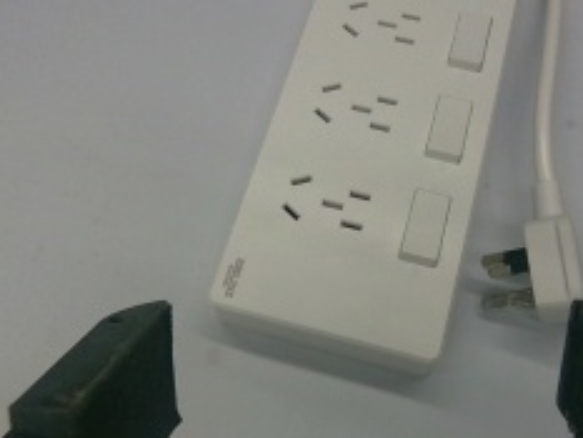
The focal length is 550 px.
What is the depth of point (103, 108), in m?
0.25
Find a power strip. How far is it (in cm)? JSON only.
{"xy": [341, 261], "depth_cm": 19.9}
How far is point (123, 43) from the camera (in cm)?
26.2
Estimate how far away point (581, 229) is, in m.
0.23
